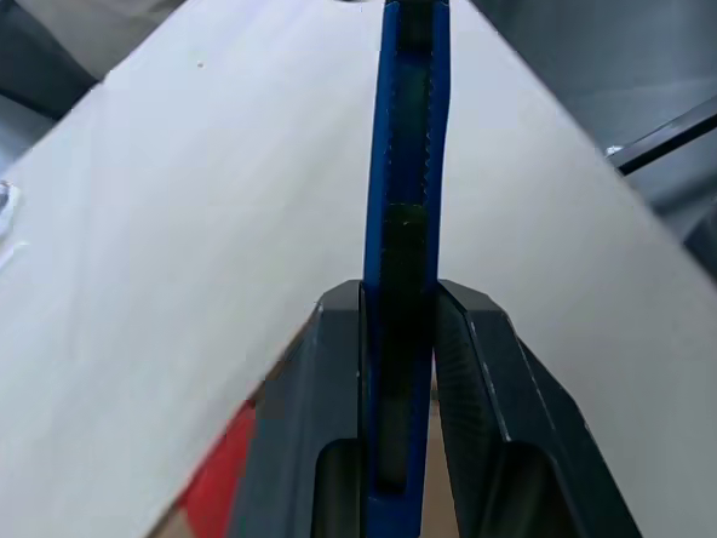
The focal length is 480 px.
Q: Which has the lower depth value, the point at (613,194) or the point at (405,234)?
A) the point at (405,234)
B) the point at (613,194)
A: A) the point at (405,234)
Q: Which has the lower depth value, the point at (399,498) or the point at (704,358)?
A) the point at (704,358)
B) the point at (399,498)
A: B) the point at (399,498)
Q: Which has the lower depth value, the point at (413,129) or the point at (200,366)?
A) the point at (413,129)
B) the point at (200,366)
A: A) the point at (413,129)
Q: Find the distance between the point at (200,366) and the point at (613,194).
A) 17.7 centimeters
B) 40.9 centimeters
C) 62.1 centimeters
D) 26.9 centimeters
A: D) 26.9 centimeters
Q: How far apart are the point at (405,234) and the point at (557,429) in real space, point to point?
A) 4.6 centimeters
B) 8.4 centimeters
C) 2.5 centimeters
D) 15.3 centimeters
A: A) 4.6 centimeters
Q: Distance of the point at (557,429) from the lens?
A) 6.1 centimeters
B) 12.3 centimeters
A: A) 6.1 centimeters
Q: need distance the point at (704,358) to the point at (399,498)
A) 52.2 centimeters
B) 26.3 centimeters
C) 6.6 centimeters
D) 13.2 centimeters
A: D) 13.2 centimeters
